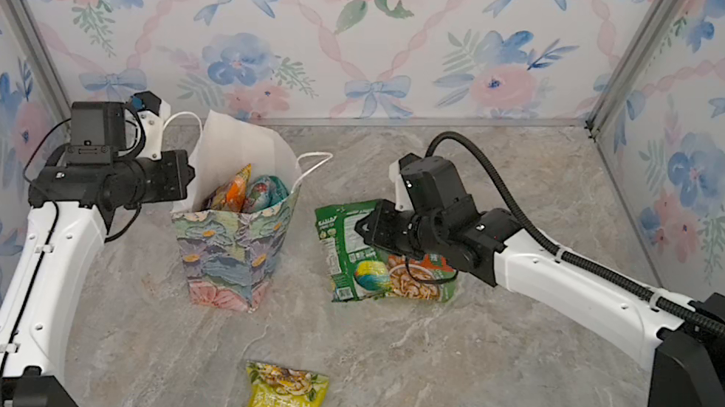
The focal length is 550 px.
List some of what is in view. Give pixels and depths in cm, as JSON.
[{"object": "floral paper gift bag", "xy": [233, 259], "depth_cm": 83.9}, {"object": "orange Fox's fruits candy bag", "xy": [232, 195], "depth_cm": 88.6}]
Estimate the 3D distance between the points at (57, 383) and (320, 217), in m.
0.572
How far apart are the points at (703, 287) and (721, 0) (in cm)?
47.8
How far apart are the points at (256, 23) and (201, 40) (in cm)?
12.0
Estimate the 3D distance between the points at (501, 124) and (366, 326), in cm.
59.1
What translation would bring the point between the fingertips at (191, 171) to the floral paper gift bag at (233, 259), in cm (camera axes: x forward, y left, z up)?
1.6, -6.1, -13.5
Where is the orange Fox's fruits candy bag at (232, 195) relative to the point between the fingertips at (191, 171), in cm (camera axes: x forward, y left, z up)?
6.3, -5.3, -3.8
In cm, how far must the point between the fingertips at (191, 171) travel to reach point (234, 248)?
13.2
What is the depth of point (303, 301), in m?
0.963
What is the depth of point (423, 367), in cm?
89.1
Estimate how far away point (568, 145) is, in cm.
120.4
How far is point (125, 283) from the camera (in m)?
0.984
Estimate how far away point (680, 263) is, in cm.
100.7
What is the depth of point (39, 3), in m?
1.031
